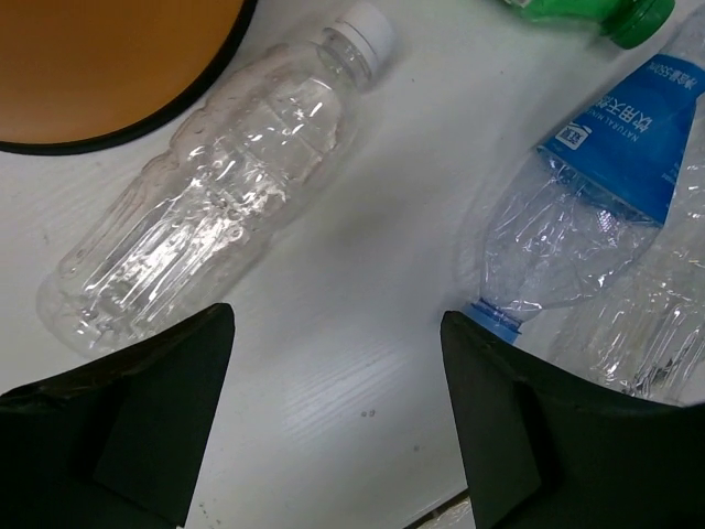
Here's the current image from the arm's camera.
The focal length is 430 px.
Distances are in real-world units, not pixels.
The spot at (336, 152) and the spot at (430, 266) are 88 millimeters apart.
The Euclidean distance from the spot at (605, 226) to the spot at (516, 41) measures 121 millimeters.
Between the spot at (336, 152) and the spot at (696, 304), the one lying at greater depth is the spot at (696, 304).
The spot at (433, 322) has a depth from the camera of 269 millimeters.
